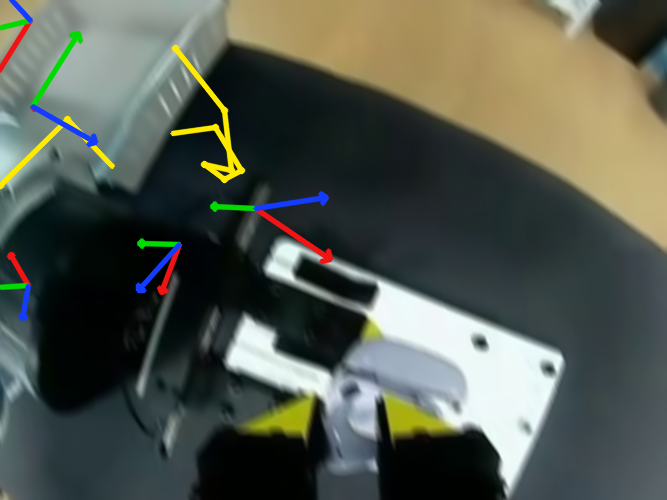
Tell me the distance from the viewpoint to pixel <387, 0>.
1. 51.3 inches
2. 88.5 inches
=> 1. 51.3 inches
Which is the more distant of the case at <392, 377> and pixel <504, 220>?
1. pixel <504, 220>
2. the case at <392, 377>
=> 1. pixel <504, 220>
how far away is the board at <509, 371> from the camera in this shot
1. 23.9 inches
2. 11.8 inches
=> 2. 11.8 inches
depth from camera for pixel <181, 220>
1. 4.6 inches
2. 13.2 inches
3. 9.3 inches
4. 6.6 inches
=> 2. 13.2 inches
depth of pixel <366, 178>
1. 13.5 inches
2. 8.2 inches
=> 1. 13.5 inches
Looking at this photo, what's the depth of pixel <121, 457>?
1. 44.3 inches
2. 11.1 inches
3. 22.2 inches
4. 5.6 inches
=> 2. 11.1 inches
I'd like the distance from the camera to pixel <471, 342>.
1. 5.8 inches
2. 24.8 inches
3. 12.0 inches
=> 3. 12.0 inches
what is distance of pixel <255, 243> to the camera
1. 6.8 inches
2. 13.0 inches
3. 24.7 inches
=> 2. 13.0 inches
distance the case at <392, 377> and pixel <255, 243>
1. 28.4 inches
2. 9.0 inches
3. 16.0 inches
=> 2. 9.0 inches
